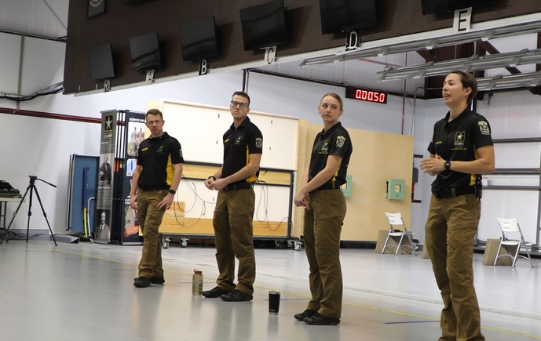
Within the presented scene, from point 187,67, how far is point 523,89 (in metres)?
12.9

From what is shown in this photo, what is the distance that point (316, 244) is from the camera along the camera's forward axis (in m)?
4.83

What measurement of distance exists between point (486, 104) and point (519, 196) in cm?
290

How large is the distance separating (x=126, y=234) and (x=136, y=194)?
261 inches

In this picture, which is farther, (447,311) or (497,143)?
(497,143)

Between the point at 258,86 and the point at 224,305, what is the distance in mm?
12347

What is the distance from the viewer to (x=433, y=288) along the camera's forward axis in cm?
819

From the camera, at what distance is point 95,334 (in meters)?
3.88

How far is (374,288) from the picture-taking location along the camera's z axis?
7.74 m

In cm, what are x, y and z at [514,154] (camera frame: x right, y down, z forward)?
(680, -46, 1826)

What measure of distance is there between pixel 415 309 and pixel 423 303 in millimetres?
525

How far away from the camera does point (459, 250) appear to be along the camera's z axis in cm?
367

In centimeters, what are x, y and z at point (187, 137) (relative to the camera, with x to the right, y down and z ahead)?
(-173, -68, 1377)

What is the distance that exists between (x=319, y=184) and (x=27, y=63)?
1113cm

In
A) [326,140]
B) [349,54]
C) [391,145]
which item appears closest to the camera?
[326,140]

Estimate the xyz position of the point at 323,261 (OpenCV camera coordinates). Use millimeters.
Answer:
(391, 667, 4802)

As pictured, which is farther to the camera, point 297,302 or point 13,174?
point 13,174

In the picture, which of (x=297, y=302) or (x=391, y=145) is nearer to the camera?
(x=297, y=302)

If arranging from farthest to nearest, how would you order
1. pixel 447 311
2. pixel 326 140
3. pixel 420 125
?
1. pixel 420 125
2. pixel 326 140
3. pixel 447 311

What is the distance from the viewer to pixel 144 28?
29.2ft

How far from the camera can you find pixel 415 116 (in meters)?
20.9

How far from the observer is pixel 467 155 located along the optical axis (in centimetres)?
381

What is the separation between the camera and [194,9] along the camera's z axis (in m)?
8.11
